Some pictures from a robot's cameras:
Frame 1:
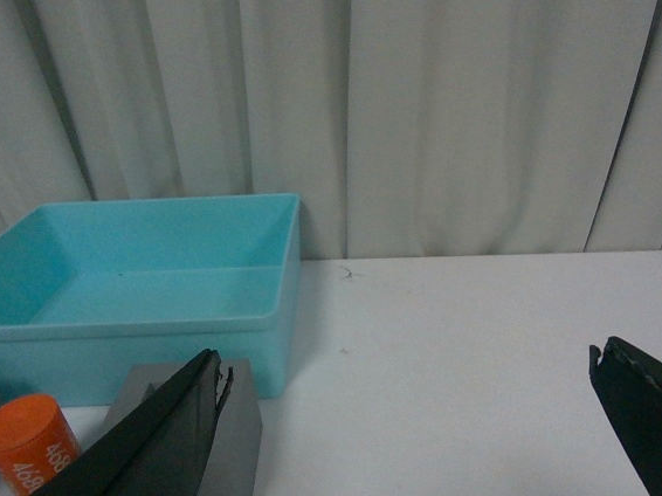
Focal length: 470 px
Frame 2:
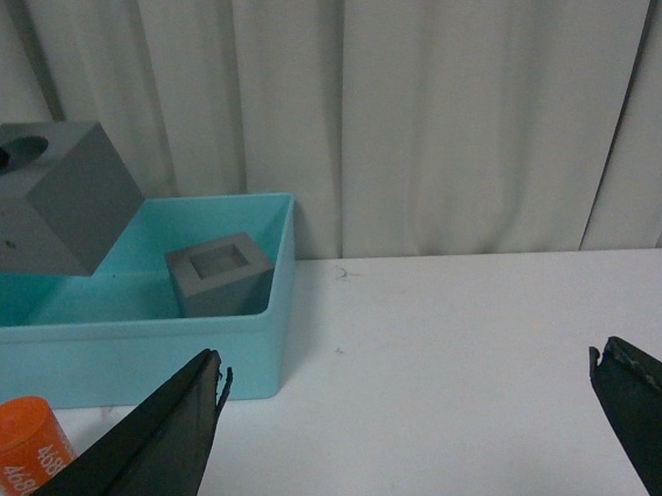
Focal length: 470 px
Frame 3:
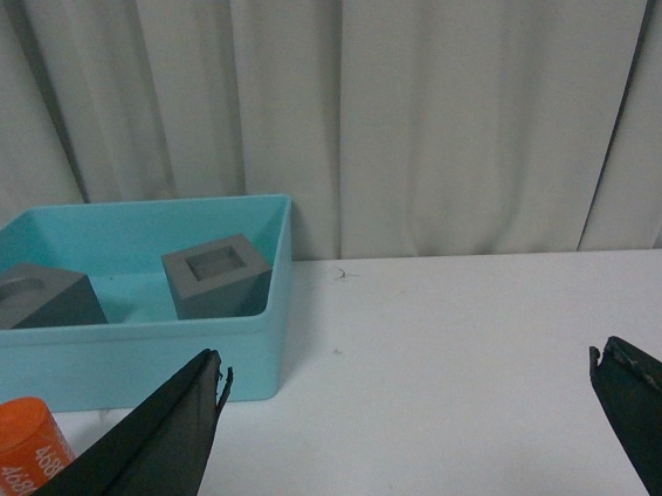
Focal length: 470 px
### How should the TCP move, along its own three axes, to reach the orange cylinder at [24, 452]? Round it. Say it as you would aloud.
left by nine inches, down by eight inches, forward by five inches

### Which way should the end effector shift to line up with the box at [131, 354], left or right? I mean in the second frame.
left

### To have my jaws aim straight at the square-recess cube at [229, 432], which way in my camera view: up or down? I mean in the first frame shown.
down

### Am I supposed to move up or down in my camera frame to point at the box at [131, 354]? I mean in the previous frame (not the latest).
down

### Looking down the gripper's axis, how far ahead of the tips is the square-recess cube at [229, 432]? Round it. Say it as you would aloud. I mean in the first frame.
five inches

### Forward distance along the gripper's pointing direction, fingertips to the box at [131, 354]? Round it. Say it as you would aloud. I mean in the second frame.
eight inches

